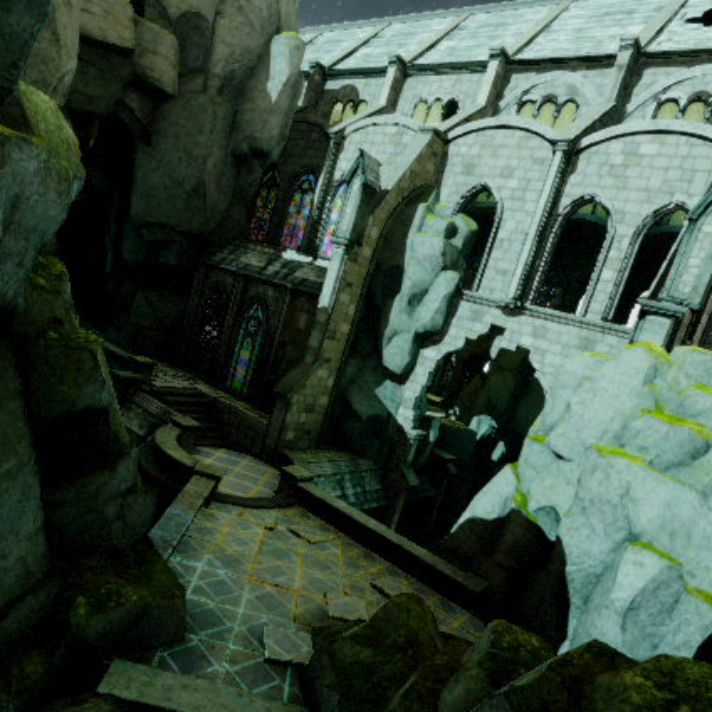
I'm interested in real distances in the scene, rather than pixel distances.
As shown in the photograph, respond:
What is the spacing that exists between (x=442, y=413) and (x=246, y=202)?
1932 centimetres

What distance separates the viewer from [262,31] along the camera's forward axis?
85.7ft

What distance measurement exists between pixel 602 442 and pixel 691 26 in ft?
68.7

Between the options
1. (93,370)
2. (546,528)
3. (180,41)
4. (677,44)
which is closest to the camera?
(93,370)

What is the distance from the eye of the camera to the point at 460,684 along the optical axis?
6924 mm

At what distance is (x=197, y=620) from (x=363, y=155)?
1755 cm

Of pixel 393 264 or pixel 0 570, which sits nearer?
pixel 0 570

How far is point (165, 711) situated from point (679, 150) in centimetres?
2246

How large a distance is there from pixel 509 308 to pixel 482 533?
9754 mm

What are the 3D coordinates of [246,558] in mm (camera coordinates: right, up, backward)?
(-2917, -5374, -13693)

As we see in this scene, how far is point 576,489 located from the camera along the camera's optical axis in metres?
13.9

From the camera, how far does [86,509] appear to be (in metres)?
9.43

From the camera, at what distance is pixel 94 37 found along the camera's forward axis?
70.7 feet

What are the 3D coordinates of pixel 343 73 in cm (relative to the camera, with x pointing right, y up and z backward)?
(-85, 1671, -3338)

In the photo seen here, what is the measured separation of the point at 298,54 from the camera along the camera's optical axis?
26550mm

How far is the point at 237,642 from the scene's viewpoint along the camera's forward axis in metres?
10.3

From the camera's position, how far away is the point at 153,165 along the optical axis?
25775mm

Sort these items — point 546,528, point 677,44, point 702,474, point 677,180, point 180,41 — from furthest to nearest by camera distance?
1. point 180,41
2. point 677,44
3. point 677,180
4. point 546,528
5. point 702,474

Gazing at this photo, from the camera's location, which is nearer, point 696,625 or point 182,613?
point 182,613

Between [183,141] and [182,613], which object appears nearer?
[182,613]

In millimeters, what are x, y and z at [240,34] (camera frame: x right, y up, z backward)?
(-5388, 14754, -25753)

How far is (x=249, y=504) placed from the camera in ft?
56.3

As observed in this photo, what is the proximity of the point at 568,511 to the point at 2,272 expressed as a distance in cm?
1361
